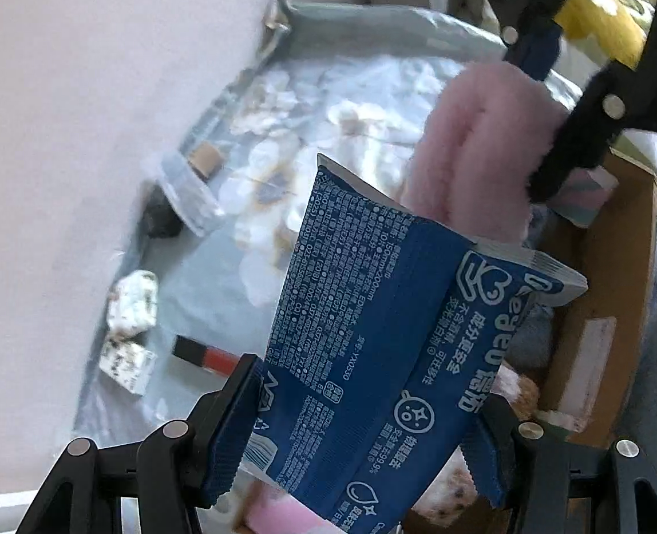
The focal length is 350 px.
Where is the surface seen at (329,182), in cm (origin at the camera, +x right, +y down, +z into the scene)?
(0.0, -2.2, 9.0)

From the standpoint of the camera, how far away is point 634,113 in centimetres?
6.2

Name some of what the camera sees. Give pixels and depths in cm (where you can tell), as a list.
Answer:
- red-and-black lipstick-like tube [205,358]: 32.5 cm
- small tan cardboard block [208,156]: 39.8 cm
- clear bag [188,197]
- open brown cardboard box [606,289]: 20.5 cm

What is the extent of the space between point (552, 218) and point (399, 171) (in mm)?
164

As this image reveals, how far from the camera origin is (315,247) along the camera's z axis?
9.3 centimetres

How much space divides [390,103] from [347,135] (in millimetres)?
68

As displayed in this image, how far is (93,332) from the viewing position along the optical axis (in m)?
0.344

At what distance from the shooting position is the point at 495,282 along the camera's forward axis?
72 millimetres

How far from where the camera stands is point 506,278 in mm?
72

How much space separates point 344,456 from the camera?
92 millimetres

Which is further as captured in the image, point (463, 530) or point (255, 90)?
point (255, 90)

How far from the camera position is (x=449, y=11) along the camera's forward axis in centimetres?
58.0

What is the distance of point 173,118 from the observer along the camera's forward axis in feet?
1.157

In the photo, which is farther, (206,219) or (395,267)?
(206,219)

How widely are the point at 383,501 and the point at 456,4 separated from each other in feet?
2.888

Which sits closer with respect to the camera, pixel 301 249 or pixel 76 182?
pixel 301 249

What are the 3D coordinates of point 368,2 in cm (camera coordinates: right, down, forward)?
(6.7, -52.2, 54.9)

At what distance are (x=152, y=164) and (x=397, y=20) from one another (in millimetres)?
353
